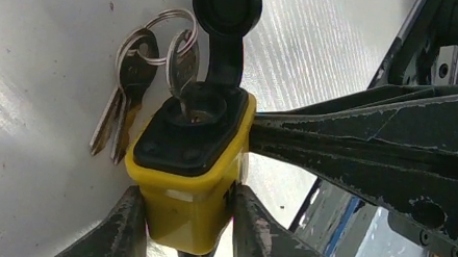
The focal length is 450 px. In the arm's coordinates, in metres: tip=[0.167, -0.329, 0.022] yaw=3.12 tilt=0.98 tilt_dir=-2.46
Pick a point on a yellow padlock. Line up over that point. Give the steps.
Yellow padlock: at (188, 151)
Spot straight below the gripper: (157, 181)
Error right in the picture ~ -0.013 m, ignoring height (the point only appears right of the landing spot because of the viewpoint)
Error up in the picture ~ 0.022 m
Picture right, in the arm's axes = (cos(yaw), sin(yaw)) = (cos(3.12), sin(3.12)) = (-1.000, 0.022)
Picture up, in the arm's axes = (-sin(yaw), cos(yaw)) = (-0.022, -1.000)
Move = error right * picture right + error up * picture up = -0.013 * (-1.000, 0.022) + 0.022 * (-0.022, -1.000) = (0.013, -0.022) m
Target = tip + move = (0.167, -0.329) + (0.013, -0.022) = (0.180, -0.351) m
Distance to move = sqrt(0.013**2 + (-0.022)**2) = 0.026 m
Lined up before the move (within 0.02 m)? 0.026 >= 0.02, so no
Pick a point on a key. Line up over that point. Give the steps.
Key: at (136, 73)
Spot straight below the gripper: (157, 181)
Error right in the picture ~ -0.009 m
Error up in the picture ~ 0.041 m
Picture right, in the arm's axes = (cos(yaw), sin(yaw)) = (cos(3.12), sin(3.12)) = (-1.000, 0.022)
Picture up, in the arm's axes = (-sin(yaw), cos(yaw)) = (-0.022, -1.000)
Move = error right * picture right + error up * picture up = -0.009 * (-1.000, 0.022) + 0.041 * (-0.022, -1.000) = (0.008, -0.041) m
Target = tip + move = (0.167, -0.329) + (0.008, -0.041) = (0.175, -0.370) m
Distance to move = sqrt(0.008**2 + (-0.041)**2) = 0.042 m
Lined up before the move (within 0.02 m)? 0.042 >= 0.02, so no
